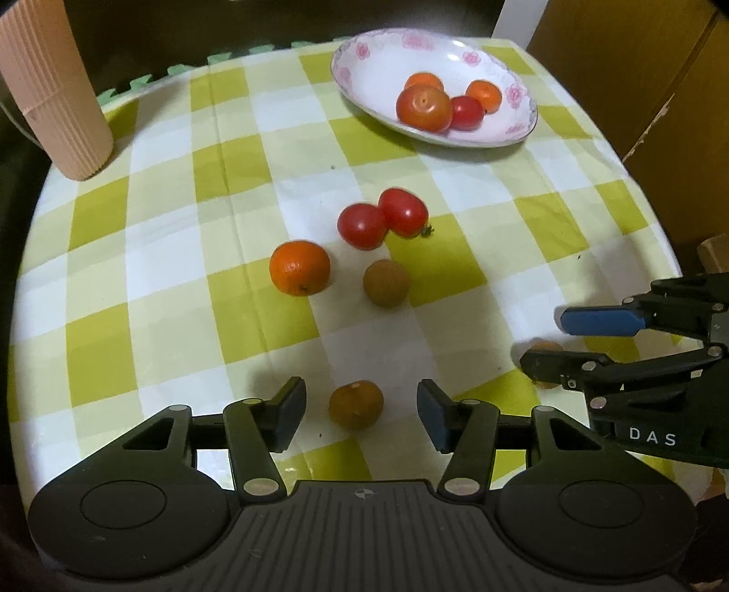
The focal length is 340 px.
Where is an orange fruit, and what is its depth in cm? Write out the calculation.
Position in the image: (300, 266)
Edges: (269, 267), (330, 267)
Apparent size = 330 - 269 = 61 px
True size ≈ 3.2 cm
Distance = focal length * true size / apparent size = 340 * 3.2 / 61 = 17.8 cm
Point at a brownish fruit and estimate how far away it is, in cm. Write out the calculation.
Position in the image: (355, 405)
Edges: (329, 413), (383, 399)
Apparent size = sqrt((383 - 329)^2 + (413 - 399)^2) = 56 px
True size ≈ 2.7 cm
Distance = focal length * true size / apparent size = 340 * 2.7 / 56 = 16.4 cm
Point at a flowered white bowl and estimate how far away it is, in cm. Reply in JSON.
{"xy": [373, 64], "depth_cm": 25.9}
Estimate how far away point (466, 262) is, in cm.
21.3
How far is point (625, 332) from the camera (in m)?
0.147
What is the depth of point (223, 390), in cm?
16.7
